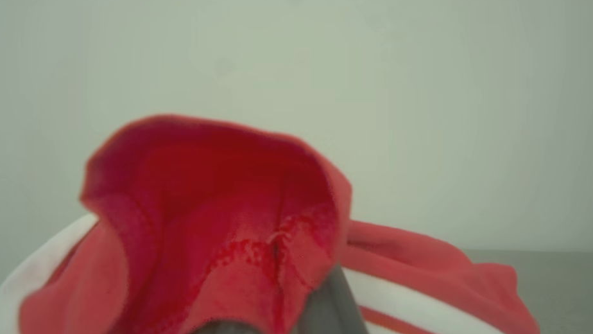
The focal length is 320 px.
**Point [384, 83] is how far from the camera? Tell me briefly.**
About 534mm from the camera.

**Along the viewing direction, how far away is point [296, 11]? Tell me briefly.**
496mm.

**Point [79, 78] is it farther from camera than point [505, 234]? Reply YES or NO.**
NO

